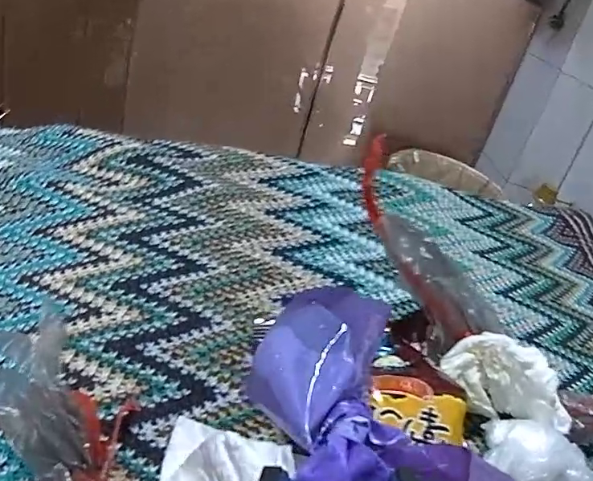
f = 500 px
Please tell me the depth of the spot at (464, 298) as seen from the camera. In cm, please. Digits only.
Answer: 21.4
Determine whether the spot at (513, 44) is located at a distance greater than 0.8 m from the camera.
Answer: Yes
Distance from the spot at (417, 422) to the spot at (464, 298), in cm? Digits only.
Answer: 7.4
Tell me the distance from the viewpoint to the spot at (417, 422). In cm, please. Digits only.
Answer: 16.0
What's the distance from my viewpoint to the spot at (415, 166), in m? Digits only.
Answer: 1.092
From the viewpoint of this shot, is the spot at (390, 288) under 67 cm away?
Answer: Yes
